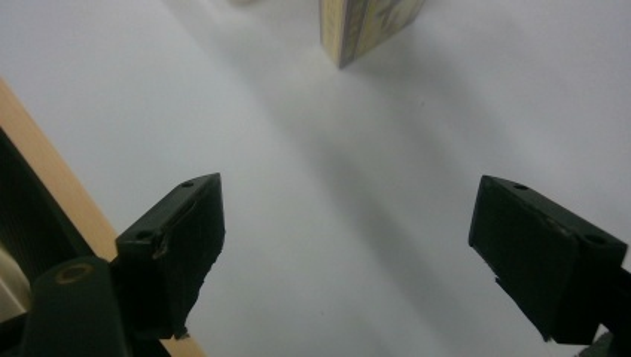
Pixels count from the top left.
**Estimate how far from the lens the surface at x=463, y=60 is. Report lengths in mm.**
209

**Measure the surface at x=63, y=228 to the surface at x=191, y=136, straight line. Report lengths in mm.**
157

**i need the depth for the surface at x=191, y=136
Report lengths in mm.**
216

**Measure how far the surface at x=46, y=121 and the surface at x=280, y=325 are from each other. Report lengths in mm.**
211

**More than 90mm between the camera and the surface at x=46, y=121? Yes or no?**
Yes.

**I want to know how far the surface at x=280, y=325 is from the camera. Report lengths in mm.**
212

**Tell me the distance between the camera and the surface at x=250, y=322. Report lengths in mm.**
212

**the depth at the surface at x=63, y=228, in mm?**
270

